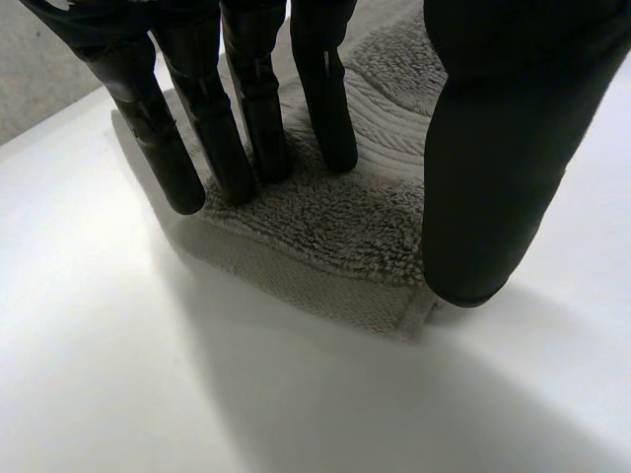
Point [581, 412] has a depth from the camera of 15 cm.
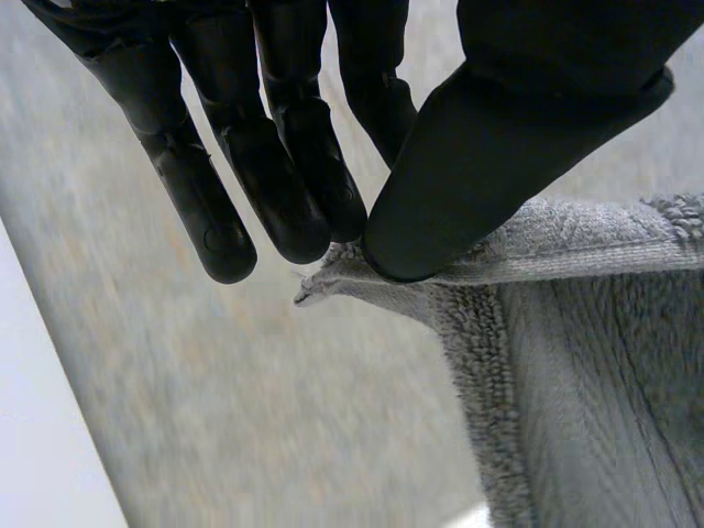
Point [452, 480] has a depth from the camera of 68 cm.
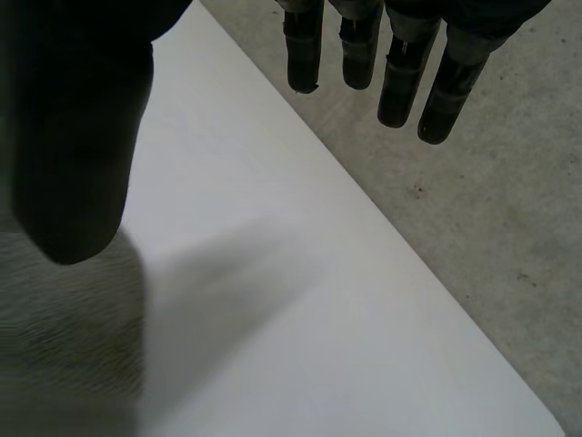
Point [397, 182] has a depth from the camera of 62 cm.
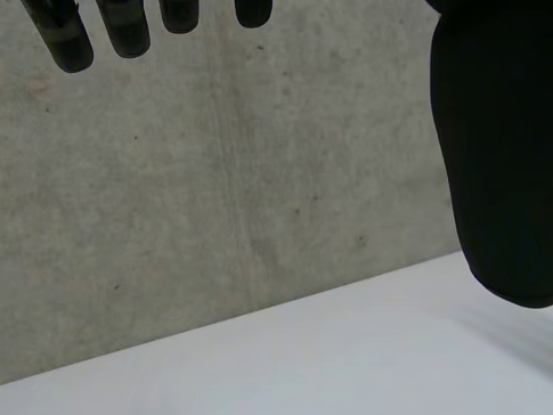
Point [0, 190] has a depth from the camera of 61 cm.
